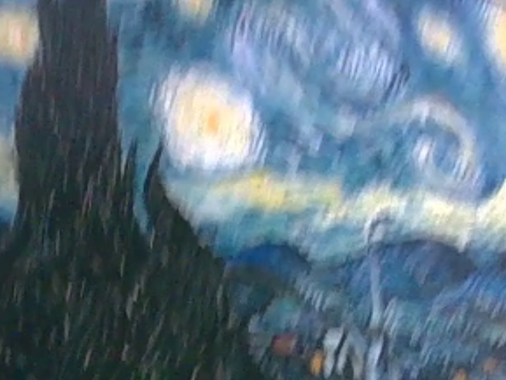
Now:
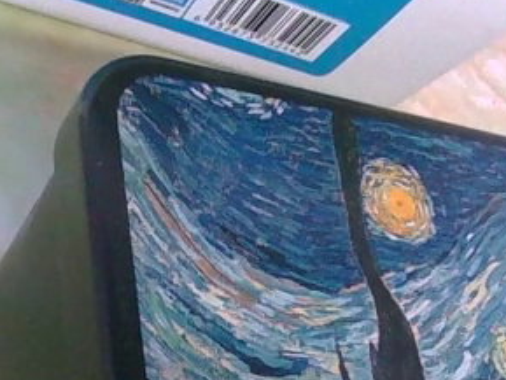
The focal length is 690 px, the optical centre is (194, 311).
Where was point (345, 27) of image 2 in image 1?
out of view
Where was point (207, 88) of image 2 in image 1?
out of view
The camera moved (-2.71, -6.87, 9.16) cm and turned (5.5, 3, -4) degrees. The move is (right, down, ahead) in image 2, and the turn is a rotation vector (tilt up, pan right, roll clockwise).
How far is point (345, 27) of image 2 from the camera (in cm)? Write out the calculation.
In image 1: out of view, so can't triangulate
Depth by eye: about 20.8 cm
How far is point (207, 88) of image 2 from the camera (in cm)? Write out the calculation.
In image 1: out of view, so can't triangulate
Depth by eye: about 11.3 cm
